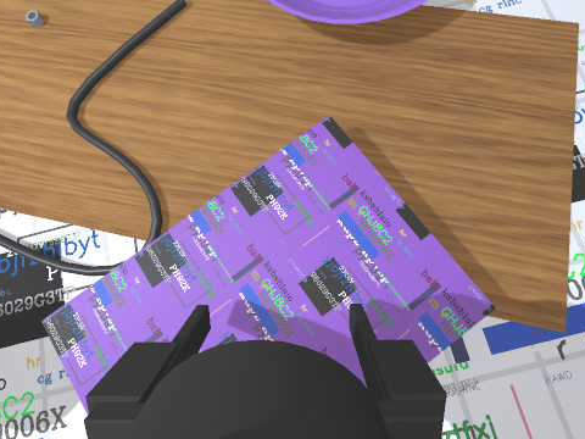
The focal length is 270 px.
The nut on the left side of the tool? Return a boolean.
true
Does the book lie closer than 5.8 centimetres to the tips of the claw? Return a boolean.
true
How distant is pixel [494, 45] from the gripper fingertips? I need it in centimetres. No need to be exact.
23 centimetres
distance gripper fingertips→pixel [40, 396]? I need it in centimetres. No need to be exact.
16 centimetres
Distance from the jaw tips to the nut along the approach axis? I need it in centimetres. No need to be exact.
12 centimetres
